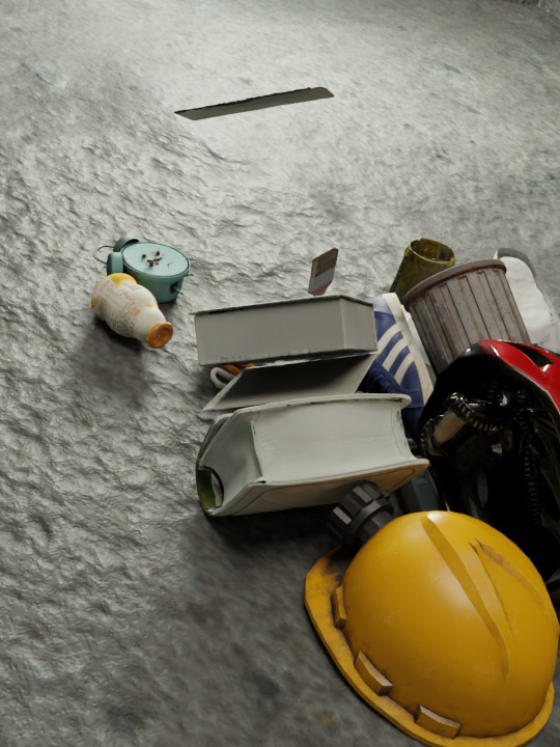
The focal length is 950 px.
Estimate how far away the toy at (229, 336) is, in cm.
116.0
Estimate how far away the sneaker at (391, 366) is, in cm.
113.0
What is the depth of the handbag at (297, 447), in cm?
94.3
